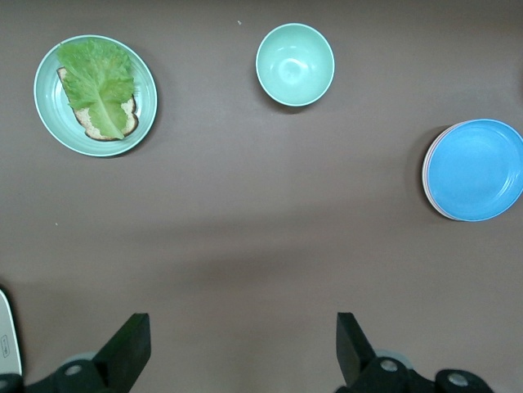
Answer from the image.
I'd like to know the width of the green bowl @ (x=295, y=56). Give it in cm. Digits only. 13.6
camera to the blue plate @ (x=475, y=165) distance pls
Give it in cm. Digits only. 62.6
